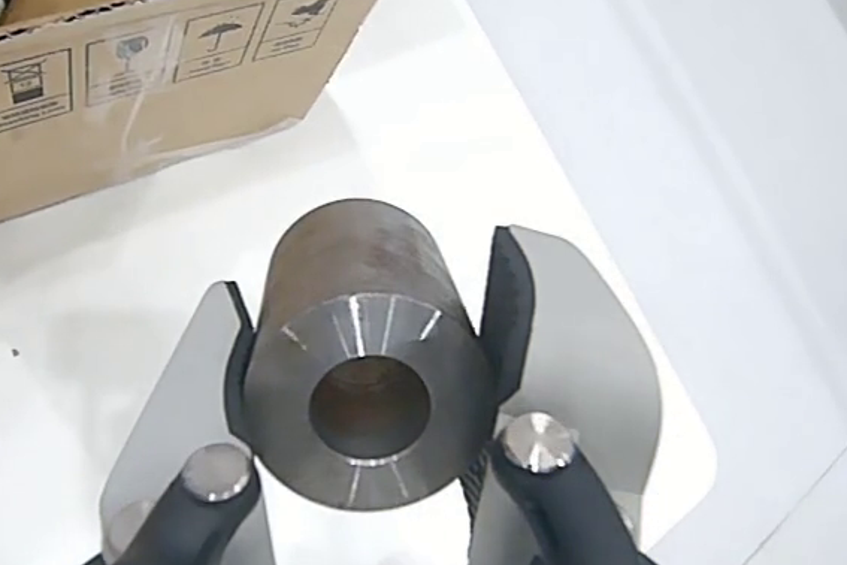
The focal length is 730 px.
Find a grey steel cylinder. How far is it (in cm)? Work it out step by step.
Pixel: (369, 378)
Edges: (245, 406), (465, 312)
Apparent span = sqrt((465 - 245)^2 + (406 - 312)^2) = 239 px
True span ≈ 3.4 cm
Distance from the camera = focal length * true span / apparent span = 730 * 3.4 / 239 = 10.4 cm
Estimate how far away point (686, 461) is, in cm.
49.7
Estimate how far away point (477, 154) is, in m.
0.489
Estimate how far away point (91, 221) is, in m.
0.391
